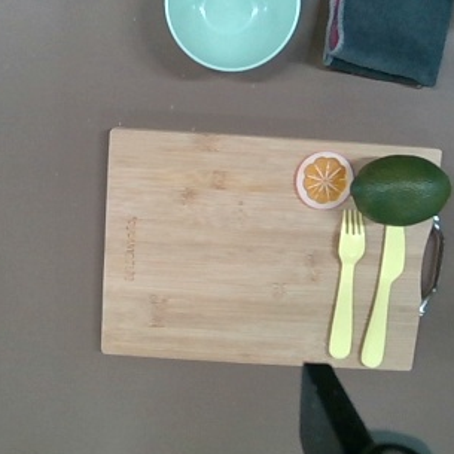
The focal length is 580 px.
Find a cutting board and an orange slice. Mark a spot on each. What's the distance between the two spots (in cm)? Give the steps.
Cutting board: pixel (222, 268), depth ≈ 58.9 cm
Orange slice: pixel (325, 174), depth ≈ 56.7 cm
Difference in the image plane ≈ 13.8 cm
Depth difference = 58.9 − 56.7 = 2.2 cm
Total distance = √(difference in the image plane² + depth difference²) = √(13.8² + 2.2²) = 14.0 cm
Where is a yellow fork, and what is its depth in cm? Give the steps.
Pixel: (352, 249)
Edge pixels: (340, 358), (355, 210)
Size in pixels = √((355 − 340)² + (358 − 210)²) = 149 px
Actual size ≈ 15.7 cm
Depth = focal length × actual size / size in pixels = 580 × 15.7 / 149 = 61.1 cm
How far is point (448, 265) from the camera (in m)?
0.598
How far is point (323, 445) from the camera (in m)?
0.125
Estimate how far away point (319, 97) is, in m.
0.574
